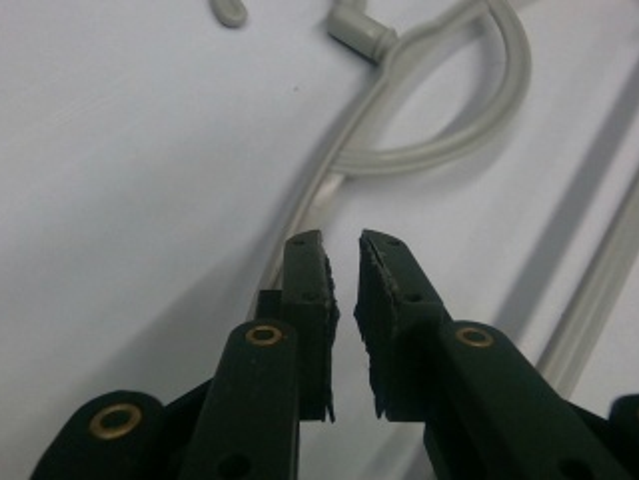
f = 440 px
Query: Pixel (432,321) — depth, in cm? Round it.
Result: 7 centimetres
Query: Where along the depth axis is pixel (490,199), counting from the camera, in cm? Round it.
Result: 17 centimetres
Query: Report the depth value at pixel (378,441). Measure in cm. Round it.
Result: 13 centimetres
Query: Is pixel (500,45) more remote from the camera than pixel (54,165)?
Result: yes
